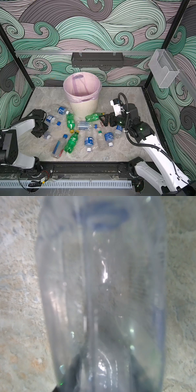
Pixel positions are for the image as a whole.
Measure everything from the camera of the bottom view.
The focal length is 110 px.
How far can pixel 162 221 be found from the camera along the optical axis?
0.07m

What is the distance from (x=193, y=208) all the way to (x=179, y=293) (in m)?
0.05

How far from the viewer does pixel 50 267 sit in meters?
0.08

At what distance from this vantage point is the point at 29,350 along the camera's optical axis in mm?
98

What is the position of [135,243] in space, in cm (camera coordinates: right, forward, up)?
(2.6, 7.7, 3.4)

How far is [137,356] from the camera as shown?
0.09m

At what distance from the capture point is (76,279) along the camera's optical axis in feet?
0.28

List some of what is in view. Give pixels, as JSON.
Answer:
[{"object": "small clear bottle", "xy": [101, 281]}]

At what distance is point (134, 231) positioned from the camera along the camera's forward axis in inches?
2.99

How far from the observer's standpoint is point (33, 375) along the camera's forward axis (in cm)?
10.3

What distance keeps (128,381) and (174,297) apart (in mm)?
83

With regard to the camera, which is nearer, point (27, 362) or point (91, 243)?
point (91, 243)

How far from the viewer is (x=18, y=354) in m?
0.10

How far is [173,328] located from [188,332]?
1.3 cm

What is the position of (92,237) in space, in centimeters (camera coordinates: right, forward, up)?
(-0.4, 7.8, 3.7)

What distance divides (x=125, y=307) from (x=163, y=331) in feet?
0.12
